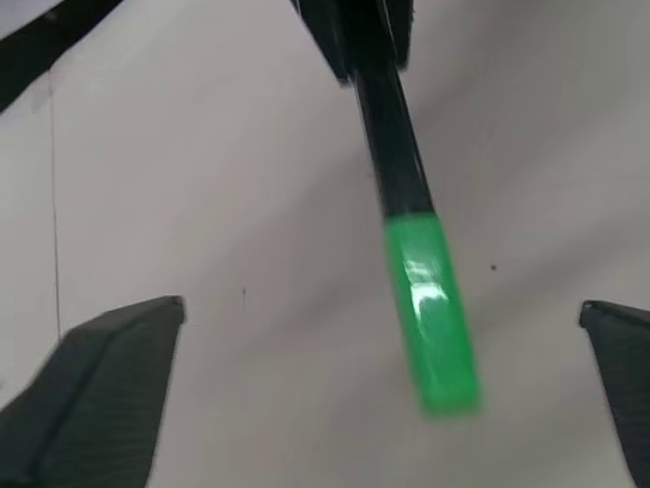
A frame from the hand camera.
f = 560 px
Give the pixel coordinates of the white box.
no white box visible

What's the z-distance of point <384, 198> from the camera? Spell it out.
eleven centimetres

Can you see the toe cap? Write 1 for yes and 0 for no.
0

